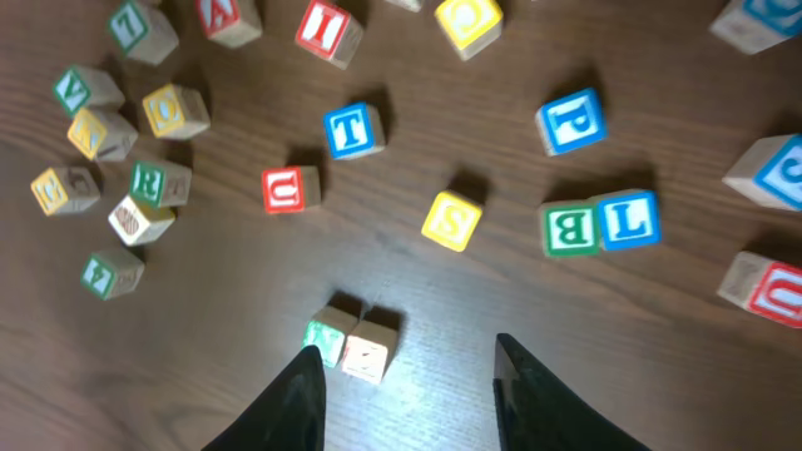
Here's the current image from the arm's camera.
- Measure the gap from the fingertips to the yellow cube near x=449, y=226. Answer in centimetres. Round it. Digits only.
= 17
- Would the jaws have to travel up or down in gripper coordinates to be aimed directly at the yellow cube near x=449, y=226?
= down
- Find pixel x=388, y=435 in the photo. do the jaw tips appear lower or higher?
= higher
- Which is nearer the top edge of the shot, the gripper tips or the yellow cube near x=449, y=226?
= the yellow cube near x=449, y=226
